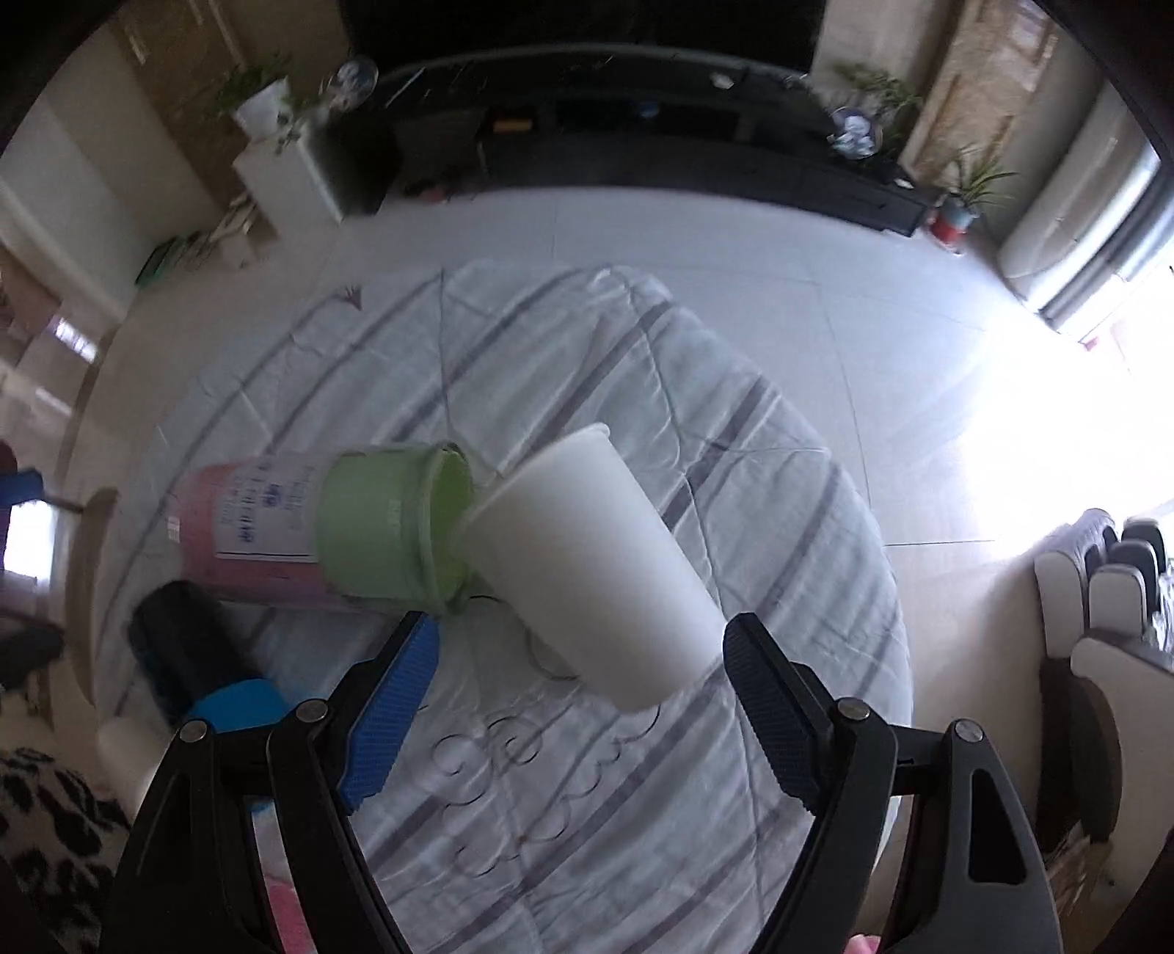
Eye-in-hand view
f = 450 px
the striped cloth z-depth: 166 mm
the white paper cup at x=569, y=538 grasp width: 59 mm
the white paper cup at x=569, y=538 depth from viewpoint: 137 mm
